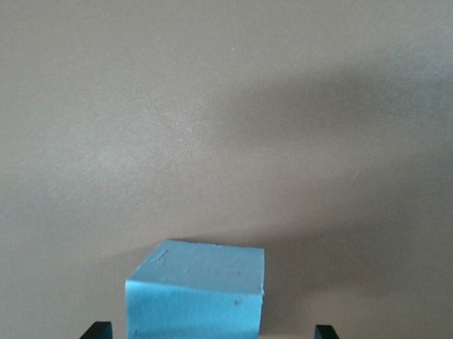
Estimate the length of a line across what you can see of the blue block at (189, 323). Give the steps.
Physical span ≈ 5.5 cm
Edges: (128, 318), (258, 330)
Apparent span = sqrt((258 - 128)^2 + (330 - 318)^2) = 131 px
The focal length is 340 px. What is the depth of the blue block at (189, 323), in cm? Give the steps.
Depth = focal length * physical span / apparent span = 340 * 5.5 / 131 = 14.3 cm
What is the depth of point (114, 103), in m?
0.18
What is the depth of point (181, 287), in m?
0.14
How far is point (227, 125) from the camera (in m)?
0.18
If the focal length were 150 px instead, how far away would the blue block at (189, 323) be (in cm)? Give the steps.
Depth = focal length * physical span / apparent span = 150 * 5.5 / 131 = 6.3 cm
